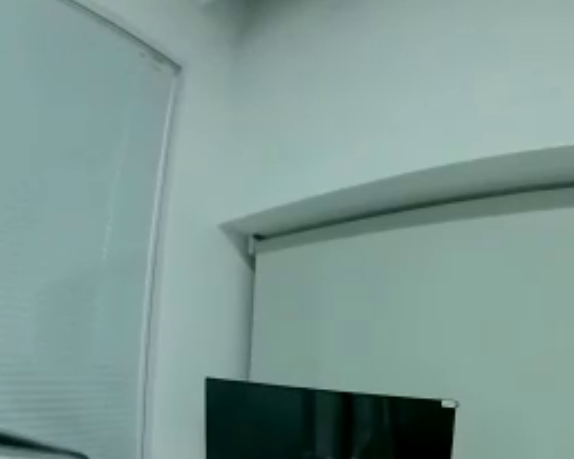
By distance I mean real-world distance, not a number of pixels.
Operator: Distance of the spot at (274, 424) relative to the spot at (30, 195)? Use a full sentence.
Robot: The 3D distance between the spot at (30, 195) and the spot at (274, 424) comes to 0.922m.
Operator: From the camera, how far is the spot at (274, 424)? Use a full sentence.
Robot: The z-distance from the camera to the spot at (274, 424) is 0.741m.
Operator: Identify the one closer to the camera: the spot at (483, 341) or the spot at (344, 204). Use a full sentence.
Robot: Between the spot at (344, 204) and the spot at (483, 341), the nearer to the camera turns out to be the spot at (483, 341).
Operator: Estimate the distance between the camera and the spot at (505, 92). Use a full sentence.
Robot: In camera coordinates, the spot at (505, 92) has a depth of 0.920m.
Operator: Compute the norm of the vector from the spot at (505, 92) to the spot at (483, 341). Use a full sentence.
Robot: Measured in 3D, the distance from the spot at (505, 92) to the spot at (483, 341) is 0.696m.
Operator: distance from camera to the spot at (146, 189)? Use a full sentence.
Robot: The camera's distance to the spot at (146, 189) comes out to 1.164m.
